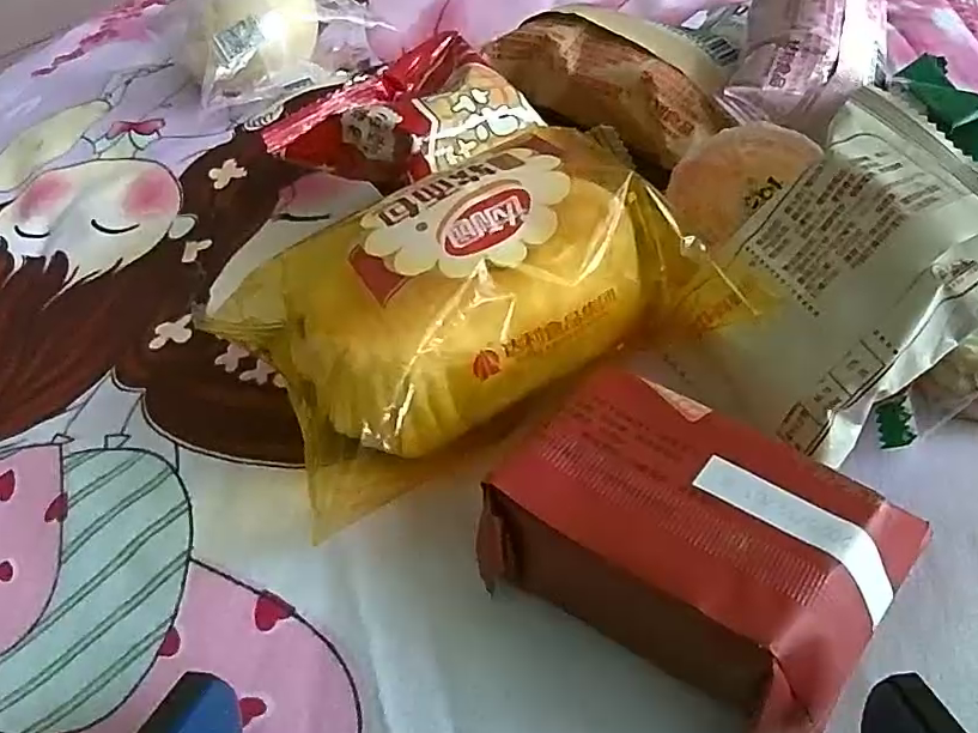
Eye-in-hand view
- With depth measured from the camera, does `depth(the round bun) > depth(the pale printed pouch)` hold?
- Yes
- Someone behind the camera is looking at the pale printed pouch. Which way should they turn their head to see the round bun, left or right?
- Left
- Assuming identical actual sizes, which would cover fewer pixels: the round bun or the pale printed pouch?
- The round bun
- Using column numbers that increase to the right, is the column of the pale printed pouch the smaller number compared with the round bun?
- No
- If a printer prints this photo starting from its bottom edge, which of the red packet near column 696, row 562 or the pale printed pouch gets printed first?
- The red packet
